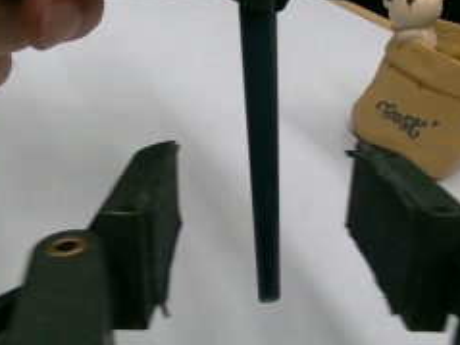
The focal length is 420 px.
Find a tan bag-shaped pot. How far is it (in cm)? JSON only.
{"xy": [426, 112], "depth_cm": 24.1}
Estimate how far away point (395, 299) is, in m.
0.080
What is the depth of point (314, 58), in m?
0.397
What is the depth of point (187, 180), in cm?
23.5
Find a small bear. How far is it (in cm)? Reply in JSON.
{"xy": [414, 2], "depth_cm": 23.0}
